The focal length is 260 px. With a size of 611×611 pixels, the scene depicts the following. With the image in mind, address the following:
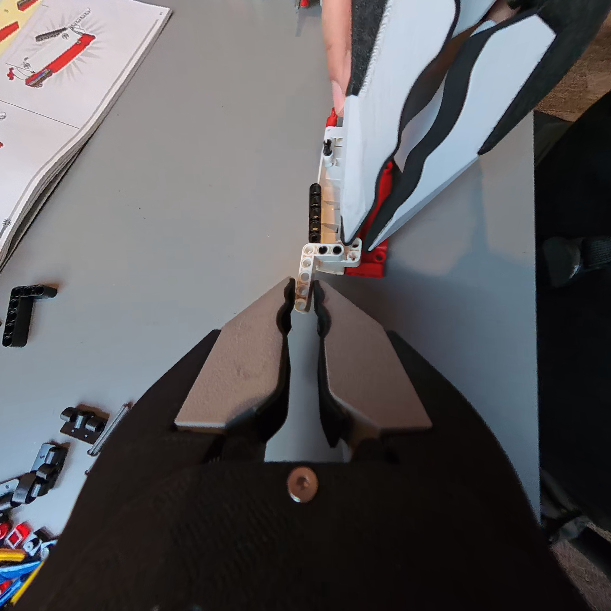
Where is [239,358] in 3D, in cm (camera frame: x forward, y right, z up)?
(8.3, -2.1, -1.7)

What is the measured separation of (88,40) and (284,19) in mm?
167

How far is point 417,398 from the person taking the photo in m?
0.071

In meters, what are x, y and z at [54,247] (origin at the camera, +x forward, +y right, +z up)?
(0.182, -0.177, 0.041)

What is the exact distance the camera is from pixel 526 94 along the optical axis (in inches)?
4.04

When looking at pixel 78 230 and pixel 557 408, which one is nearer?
pixel 557 408

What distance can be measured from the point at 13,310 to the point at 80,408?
3.09 inches

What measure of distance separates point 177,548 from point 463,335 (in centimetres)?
16.3

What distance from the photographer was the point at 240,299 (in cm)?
16.7

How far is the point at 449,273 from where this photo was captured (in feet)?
0.534

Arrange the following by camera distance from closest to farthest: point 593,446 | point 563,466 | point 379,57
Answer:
1. point 379,57
2. point 593,446
3. point 563,466

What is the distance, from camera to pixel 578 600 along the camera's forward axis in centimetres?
4.0

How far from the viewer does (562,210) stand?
0.166 meters

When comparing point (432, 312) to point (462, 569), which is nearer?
point (462, 569)

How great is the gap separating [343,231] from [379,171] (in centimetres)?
3.3

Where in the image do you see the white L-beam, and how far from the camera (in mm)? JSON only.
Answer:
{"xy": [306, 270], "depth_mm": 141}

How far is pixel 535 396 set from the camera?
0.145 m

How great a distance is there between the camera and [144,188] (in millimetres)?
188
